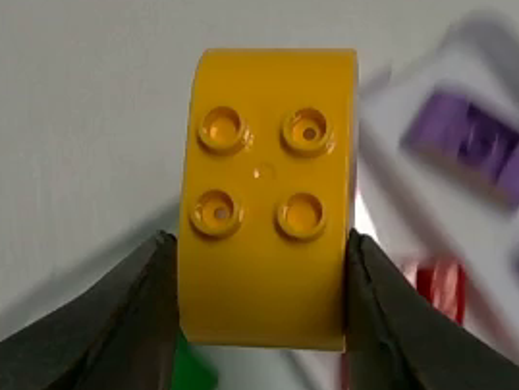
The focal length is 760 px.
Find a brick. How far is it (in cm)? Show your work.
Position in the image: (267, 195)
Edge pixels: (259, 345), (273, 50)
Size in the image = sqrt((273 - 259)**2 + (345 - 50)**2) = 295 px
Physical size ~ 5.7 cm
Depth = focal length * physical size / size in the image = 760 * 5.7 / 295 = 14.7 cm
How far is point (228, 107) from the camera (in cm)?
14.5
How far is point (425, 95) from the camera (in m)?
0.368
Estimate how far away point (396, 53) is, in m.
0.377
